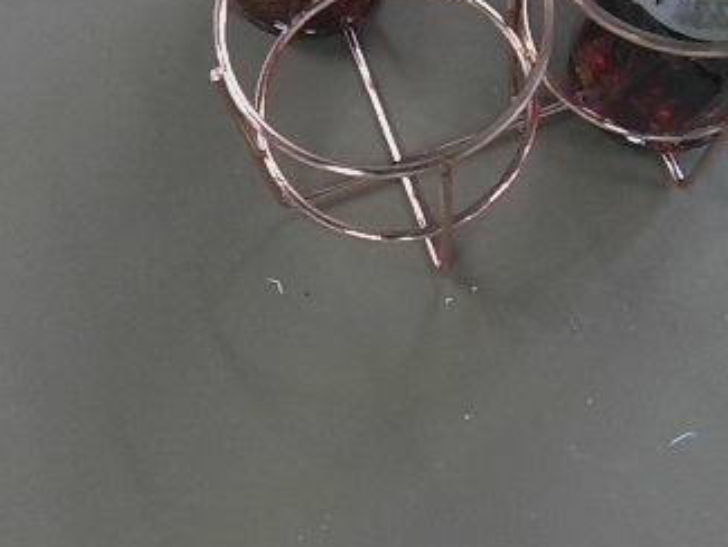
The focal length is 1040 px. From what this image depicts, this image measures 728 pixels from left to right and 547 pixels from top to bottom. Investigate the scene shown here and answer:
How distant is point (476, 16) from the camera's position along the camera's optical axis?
0.39 meters

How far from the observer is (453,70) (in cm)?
38.4

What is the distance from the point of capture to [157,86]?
15.43 inches

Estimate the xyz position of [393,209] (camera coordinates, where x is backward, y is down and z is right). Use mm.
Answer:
(-373, -23, 10)

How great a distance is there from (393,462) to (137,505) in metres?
0.09

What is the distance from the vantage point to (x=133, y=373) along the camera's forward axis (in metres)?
0.37

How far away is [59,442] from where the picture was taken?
0.36 metres

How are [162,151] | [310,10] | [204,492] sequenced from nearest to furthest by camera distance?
1. [310,10]
2. [204,492]
3. [162,151]

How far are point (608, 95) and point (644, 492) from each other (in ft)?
0.43

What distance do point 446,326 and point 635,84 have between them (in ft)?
0.33

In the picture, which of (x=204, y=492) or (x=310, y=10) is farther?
(x=204, y=492)

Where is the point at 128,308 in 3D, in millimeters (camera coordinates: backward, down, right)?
(-372, 12, -84)

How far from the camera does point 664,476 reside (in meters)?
0.34

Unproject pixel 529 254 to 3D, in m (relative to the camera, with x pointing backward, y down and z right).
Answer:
(-0.365, -0.007, 0.058)

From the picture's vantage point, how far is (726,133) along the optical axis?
309mm

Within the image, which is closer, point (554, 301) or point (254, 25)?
point (554, 301)

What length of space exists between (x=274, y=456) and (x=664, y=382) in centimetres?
13.4

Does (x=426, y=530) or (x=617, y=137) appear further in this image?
(x=617, y=137)

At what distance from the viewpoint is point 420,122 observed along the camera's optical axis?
38.0 cm

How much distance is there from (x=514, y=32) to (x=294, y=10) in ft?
0.26

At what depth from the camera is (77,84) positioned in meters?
0.40

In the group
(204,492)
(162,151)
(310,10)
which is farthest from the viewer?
(162,151)

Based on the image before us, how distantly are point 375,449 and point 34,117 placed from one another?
0.18m
